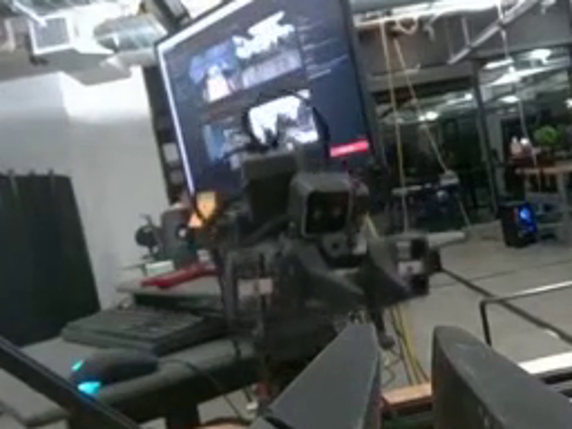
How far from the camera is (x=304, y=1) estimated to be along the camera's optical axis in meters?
1.143

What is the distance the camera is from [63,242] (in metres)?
4.838

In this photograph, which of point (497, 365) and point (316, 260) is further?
point (316, 260)

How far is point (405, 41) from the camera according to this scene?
5.136 metres

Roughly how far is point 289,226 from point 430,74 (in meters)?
4.779

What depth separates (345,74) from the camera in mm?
1106

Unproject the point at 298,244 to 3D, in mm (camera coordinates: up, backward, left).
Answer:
(-24, -576, -11)

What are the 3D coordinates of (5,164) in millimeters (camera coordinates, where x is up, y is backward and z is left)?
(314, -4674, 1748)

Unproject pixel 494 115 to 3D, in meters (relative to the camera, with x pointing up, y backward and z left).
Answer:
(0.728, -5.200, -1.537)

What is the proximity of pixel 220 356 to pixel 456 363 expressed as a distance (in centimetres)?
91.0

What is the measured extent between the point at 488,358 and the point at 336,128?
1.081 m

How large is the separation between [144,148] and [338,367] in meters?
4.840

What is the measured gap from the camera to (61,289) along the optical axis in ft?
15.856

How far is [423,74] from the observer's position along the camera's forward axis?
5.165m

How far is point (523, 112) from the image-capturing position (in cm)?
517.0

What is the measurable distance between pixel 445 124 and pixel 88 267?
2.700 m

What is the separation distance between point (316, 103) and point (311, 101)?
0.45 inches

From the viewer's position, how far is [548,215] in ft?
17.045

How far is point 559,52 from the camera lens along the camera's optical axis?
5080 mm
